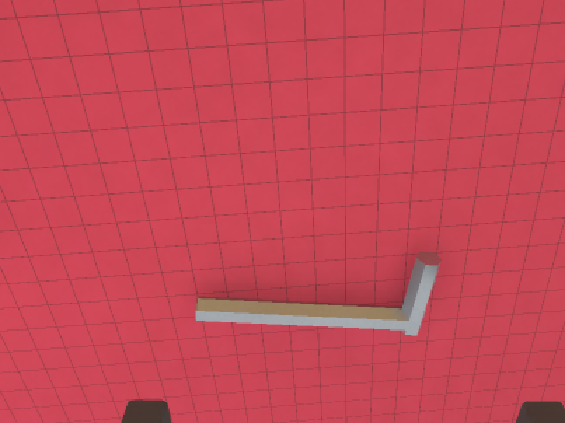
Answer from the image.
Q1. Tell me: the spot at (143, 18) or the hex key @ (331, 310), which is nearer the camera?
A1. the spot at (143, 18)

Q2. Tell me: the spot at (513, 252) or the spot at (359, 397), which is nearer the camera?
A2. the spot at (513, 252)

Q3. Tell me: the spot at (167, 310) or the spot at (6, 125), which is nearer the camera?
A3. the spot at (6, 125)

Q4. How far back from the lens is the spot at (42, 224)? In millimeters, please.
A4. 131 mm

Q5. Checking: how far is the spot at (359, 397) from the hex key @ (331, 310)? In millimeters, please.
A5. 42 mm

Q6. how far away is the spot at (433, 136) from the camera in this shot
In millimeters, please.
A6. 121 mm

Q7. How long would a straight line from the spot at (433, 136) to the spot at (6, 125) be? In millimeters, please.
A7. 95 mm

